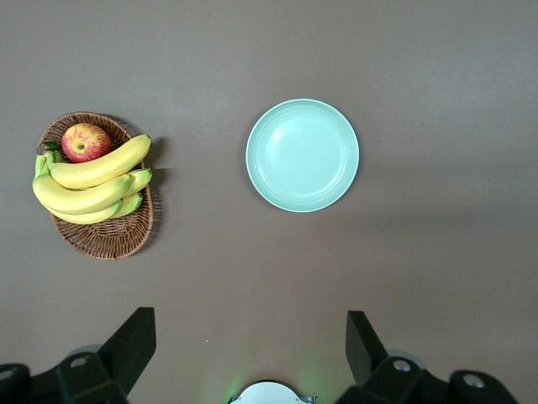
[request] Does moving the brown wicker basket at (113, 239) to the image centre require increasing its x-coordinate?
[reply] yes
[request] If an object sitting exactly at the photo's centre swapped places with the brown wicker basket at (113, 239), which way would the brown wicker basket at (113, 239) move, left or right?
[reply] right
